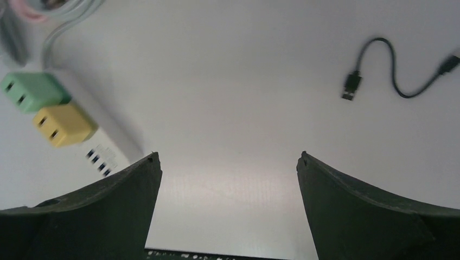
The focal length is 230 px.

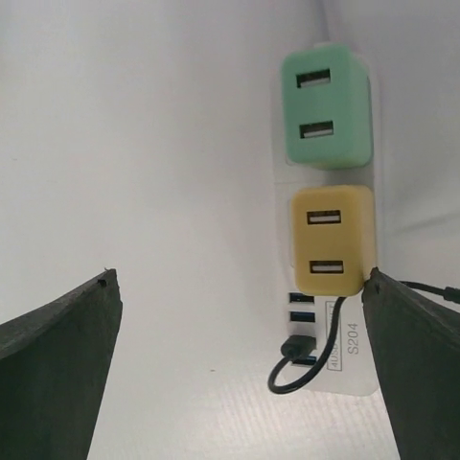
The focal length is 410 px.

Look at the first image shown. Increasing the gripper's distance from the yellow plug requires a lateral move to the right.
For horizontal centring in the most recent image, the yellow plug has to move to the left.
